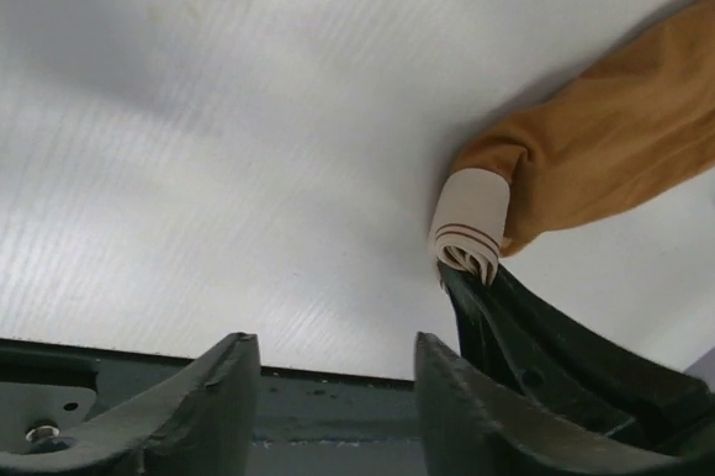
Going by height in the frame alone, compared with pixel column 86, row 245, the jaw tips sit lower.
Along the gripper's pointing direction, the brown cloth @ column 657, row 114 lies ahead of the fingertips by 15.0 cm.
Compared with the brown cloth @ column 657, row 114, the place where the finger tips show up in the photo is lower.
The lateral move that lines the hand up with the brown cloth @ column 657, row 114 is 15.0 cm right.
